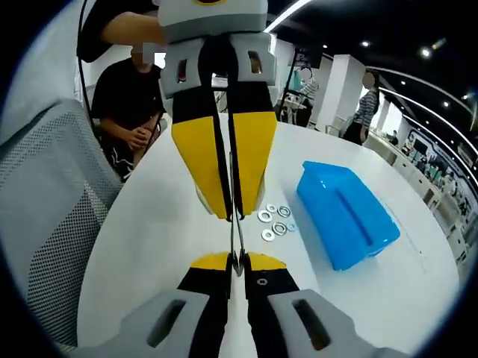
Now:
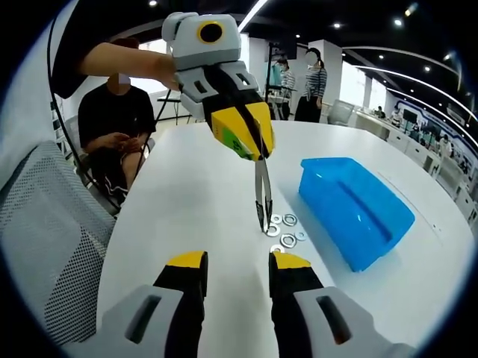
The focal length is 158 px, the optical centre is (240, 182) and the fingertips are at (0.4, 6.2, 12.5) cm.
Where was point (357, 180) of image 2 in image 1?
[352, 190]
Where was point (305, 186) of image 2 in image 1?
[303, 186]
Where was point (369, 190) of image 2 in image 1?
[362, 201]
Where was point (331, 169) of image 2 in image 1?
[329, 175]
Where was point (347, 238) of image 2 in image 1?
[333, 237]
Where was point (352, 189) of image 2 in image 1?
[346, 197]
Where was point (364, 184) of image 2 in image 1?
[358, 195]
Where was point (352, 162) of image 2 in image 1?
[351, 173]
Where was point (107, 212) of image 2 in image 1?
[115, 176]
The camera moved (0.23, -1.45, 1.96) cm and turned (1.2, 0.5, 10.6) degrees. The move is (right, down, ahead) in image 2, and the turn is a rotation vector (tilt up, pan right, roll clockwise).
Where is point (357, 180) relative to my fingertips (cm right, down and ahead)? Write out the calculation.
Match in image 1: (352, 190)
Lens distortion: too large to triangulate
Estimated depth: about 21.7 cm
Right of the camera: about 20.2 cm
Down from the camera: about -0.2 cm
From the fingertips = (right, down, depth) - fingertips = (20.2, -0.2, 21.7) - (0.4, 6.2, 12.5) = (19.8, -6.4, 9.2) cm
Between the fingers? no
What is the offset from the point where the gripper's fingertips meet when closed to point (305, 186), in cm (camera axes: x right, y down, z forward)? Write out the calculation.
Match in image 1: (303, 186)
Lens distortion: small
Without the rotation = (303, 186) rotated by (-1.2, -0.5, -10.6) degrees = (301, 178)
Disparity in y = 178 - 186 = -8 px, too small to triangulate
Estimated depth: about 20.9 cm
Right of the camera: about 9.3 cm
Down from the camera: about 0.7 cm
From the fingertips = (right, down, depth) - fingertips = (9.3, 0.7, 20.9) - (0.4, 6.2, 12.5) = (8.9, -5.5, 8.4) cm
Between the fingers? no
